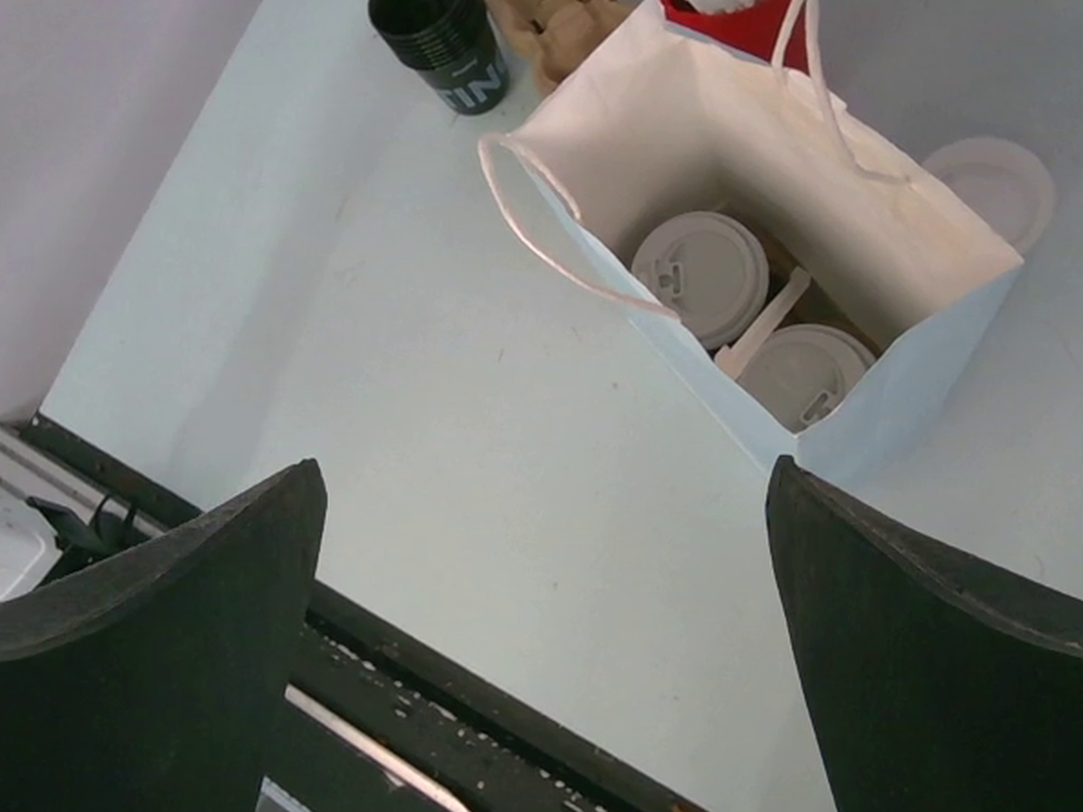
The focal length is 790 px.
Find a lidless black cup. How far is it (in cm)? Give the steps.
Position in the image: (423, 4)
Opposite edges: (402, 62), (485, 6)
Apparent size = √((485 - 402)² + (62 - 6)²) = 100 px
Actual size ≈ 8.2 cm
Distance = focal length × actual size / apparent size = 790 × 8.2 / 100 = 64.8 cm
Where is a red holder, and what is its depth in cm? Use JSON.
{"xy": [745, 28], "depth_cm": 52.7}
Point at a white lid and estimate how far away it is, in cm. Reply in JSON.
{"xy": [701, 268], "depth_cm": 50.7}
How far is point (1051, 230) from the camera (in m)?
0.557
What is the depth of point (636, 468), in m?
0.604
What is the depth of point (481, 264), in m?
0.699
